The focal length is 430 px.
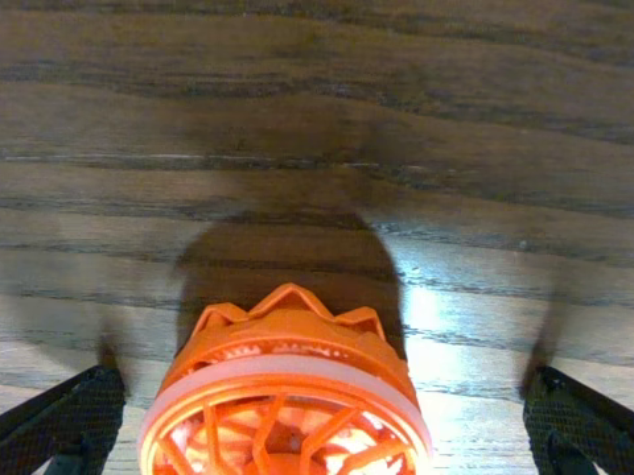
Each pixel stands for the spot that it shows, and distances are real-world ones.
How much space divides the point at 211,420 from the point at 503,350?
6.1 centimetres

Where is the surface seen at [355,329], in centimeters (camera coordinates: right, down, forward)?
(0.7, 1.7, 7.9)

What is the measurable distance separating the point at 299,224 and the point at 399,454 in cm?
4.3

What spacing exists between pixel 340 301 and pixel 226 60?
48mm

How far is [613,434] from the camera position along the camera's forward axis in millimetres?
71

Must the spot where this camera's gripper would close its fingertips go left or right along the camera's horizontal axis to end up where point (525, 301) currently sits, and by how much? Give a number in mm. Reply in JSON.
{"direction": "right", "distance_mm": 42}

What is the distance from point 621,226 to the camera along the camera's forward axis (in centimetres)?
7.6

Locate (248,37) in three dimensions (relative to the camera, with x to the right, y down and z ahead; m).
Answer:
(-0.010, -0.029, 0.062)

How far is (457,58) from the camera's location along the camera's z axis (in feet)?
0.206

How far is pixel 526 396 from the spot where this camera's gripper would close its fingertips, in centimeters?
4.9

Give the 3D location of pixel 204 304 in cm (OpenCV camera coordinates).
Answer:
(-2.2, 1.3, 8.5)

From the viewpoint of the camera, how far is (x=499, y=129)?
0.068m

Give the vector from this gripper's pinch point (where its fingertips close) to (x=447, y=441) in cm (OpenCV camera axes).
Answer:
(3.3, 1.7, 1.1)

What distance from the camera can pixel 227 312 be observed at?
8.0 cm

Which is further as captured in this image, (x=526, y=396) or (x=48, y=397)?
(x=526, y=396)

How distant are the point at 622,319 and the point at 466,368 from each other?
3.3 centimetres

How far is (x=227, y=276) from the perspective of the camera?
8.2 cm

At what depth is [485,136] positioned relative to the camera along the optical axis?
6.8cm

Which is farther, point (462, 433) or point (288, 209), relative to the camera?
point (462, 433)

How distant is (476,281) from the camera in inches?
3.24

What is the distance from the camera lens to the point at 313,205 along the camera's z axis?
0.245 feet

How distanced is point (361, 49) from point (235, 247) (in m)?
0.040
